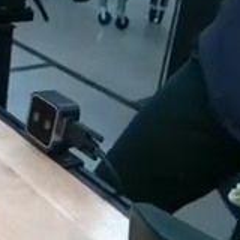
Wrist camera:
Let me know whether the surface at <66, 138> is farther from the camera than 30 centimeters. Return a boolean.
true

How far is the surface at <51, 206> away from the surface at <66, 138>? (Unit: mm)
84 millimeters

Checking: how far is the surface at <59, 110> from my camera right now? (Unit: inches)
17.4 inches

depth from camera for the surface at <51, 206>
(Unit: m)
0.386 meters

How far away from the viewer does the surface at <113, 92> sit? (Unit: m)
2.952 meters

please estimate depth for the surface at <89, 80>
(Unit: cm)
305.5 centimeters

